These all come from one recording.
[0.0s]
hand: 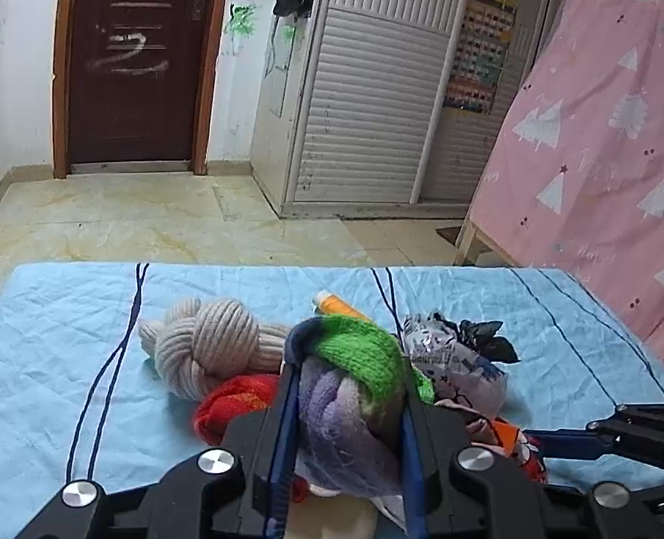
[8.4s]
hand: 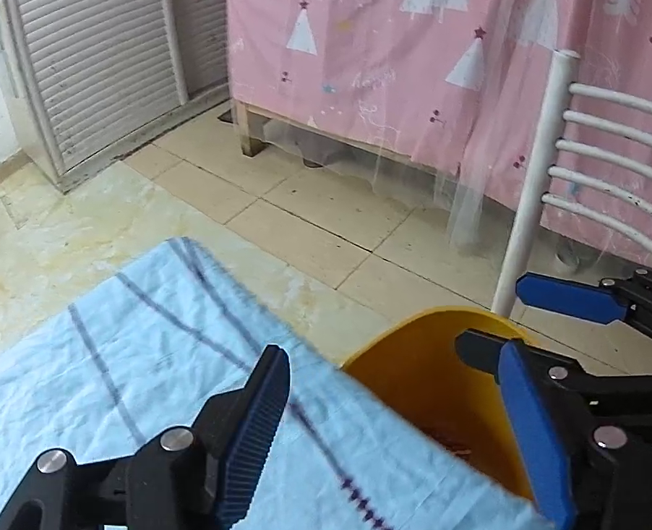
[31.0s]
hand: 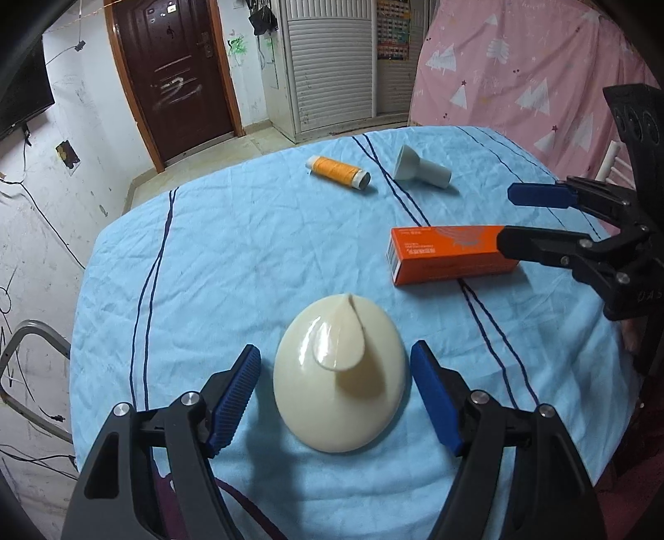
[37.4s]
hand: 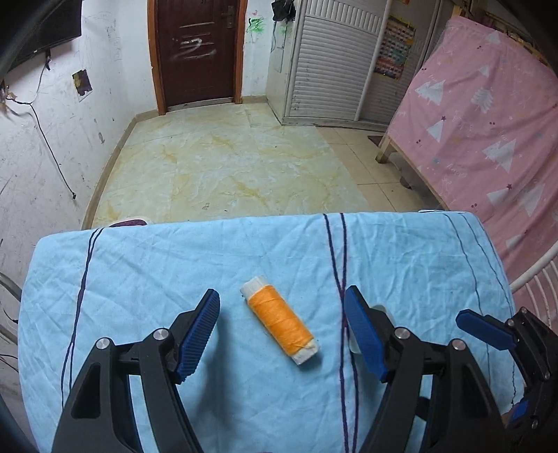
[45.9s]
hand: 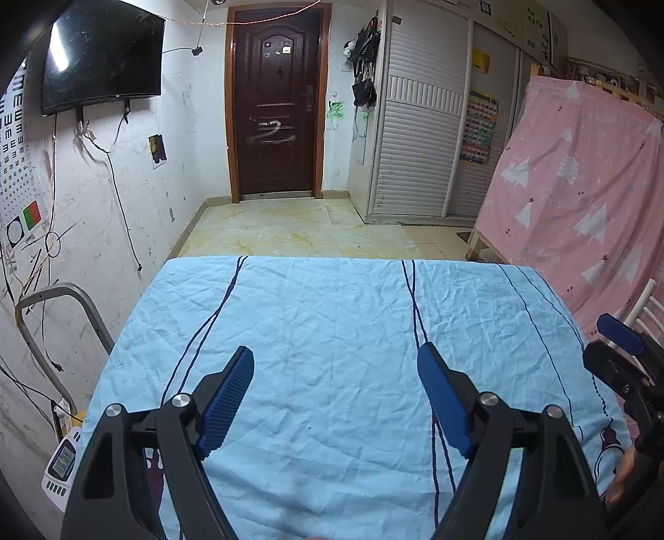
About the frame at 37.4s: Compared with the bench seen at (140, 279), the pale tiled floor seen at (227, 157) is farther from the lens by 125 centimeters.
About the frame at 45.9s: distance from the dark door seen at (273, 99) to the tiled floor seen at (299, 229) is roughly 128 centimeters
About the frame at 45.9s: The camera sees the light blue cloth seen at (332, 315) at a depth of 25 centimeters.
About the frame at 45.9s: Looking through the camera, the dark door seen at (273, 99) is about 183 centimeters away.
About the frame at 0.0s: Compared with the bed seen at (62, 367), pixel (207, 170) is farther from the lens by 228 centimeters.
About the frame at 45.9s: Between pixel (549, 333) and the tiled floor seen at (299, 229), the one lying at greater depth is the tiled floor seen at (299, 229).
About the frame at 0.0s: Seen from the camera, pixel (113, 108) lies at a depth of 215 centimeters.
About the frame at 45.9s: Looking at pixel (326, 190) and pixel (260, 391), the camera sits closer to pixel (260, 391).
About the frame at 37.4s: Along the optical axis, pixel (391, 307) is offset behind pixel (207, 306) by 4 centimeters.
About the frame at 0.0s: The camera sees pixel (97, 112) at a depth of 212 centimeters.
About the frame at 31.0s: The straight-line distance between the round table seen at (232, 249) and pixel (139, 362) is 10 centimeters.
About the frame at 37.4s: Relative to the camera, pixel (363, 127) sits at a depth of 187 centimeters.
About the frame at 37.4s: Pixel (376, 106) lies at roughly 171 centimeters from the camera.
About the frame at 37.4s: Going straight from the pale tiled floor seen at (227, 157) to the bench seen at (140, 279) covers 141 centimeters.
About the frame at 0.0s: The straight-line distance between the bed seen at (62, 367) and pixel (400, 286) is 28 centimeters.
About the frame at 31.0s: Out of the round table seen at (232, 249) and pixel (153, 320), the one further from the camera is the round table seen at (232, 249).
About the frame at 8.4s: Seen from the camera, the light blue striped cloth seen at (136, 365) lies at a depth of 26 centimeters.
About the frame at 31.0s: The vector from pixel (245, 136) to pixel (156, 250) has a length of 233 centimeters.
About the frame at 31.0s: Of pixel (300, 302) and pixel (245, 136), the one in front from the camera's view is pixel (300, 302).
